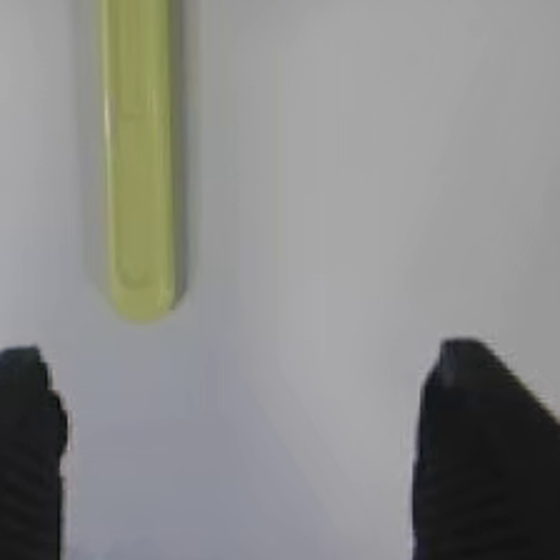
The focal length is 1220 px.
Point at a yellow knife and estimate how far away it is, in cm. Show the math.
Pixel: (133, 6)
Edge pixels: (99, 13), (176, 10)
Span in the image = √((176 − 99)² + (13 − 10)²) = 77 px
Physical span ≈ 1.6 cm
Depth = focal length × physical span / span in the image = 1220 × 1.6 / 77 = 25.4 cm
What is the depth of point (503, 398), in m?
0.10
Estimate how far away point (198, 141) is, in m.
0.26
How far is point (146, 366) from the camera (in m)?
0.27
